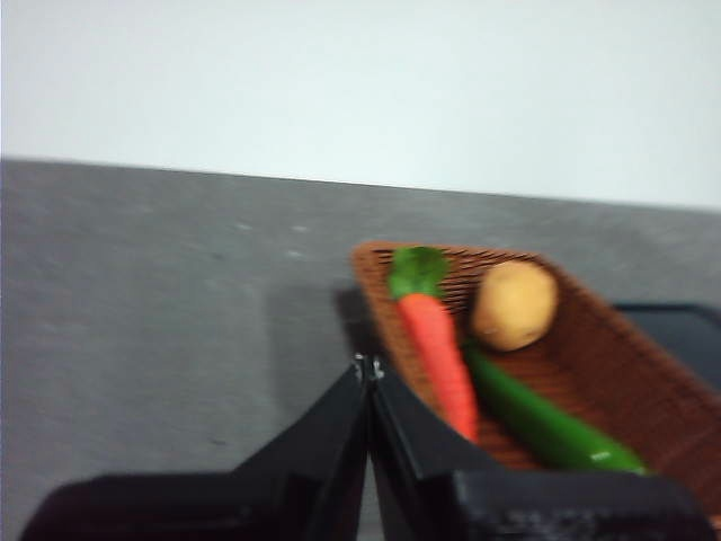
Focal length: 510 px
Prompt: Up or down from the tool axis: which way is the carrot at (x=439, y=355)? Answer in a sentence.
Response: For pointing at the carrot at (x=439, y=355), the required vertical shift in the gripper's own frame is down.

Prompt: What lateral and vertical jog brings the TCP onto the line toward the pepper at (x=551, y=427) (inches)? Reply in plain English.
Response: 4.2 inches to the right and 4.7 inches down in the gripper's frame.

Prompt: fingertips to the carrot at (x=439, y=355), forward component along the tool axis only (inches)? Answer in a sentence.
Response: That'd be 7.3 inches.

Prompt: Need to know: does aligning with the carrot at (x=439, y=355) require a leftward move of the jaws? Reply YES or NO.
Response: NO

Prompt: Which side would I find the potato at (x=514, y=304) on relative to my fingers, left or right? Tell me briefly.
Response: Looks like right.

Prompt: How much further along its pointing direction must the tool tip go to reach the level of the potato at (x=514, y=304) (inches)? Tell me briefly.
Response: 9.2 inches from the fingertips.

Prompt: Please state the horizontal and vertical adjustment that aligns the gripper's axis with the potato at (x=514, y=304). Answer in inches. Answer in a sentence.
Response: In the gripper's own frame, pointing the fingers straight at the potato at (x=514, y=304) calls for a shift of 4.3 inches to the right and 3.4 inches down.

